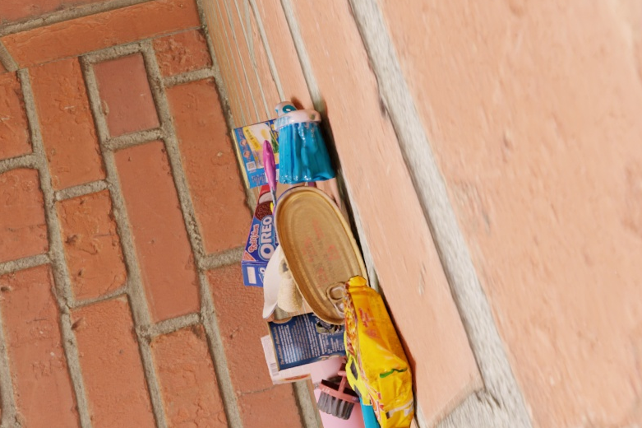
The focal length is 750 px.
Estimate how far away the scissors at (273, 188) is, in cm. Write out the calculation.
Edge pixels: (262, 144), (276, 240)
Physical span across the line of sight ≈ 10.9 cm
Span in pixels = √((276 - 262)² + (240 - 144)²) = 97 px
Depth = focal length · physical span / span in pixels = 750 · 10.9 / 97 = 84.3 cm
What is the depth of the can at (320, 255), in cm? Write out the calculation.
Edge pixels: (288, 188), (342, 324)
Physical span across the line of sight ≈ 15.1 cm
Span in pixels = √((342 - 288)² + (324 - 188)²) = 146 px
Depth = focal length · physical span / span in pixels = 750 · 15.1 / 146 = 77.6 cm
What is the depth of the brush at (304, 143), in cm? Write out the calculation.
Edge pixels: (292, 102), (292, 185)
Physical span across the line of sight ≈ 9.7 cm
Span in pixels = 185 - 102 = 83 px
Depth = focal length · physical span / span in pixels = 750 · 9.7 / 83 = 87.7 cm
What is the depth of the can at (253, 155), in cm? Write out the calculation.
Edge pixels: (252, 124), (266, 184)
Physical span across the line of sight ≈ 9.7 cm
Span in pixels = √((266 - 252)² + (184 - 124)²) = 62 px
Depth = focal length · physical span / span in pixels = 750 · 9.7 / 62 = 117.3 cm
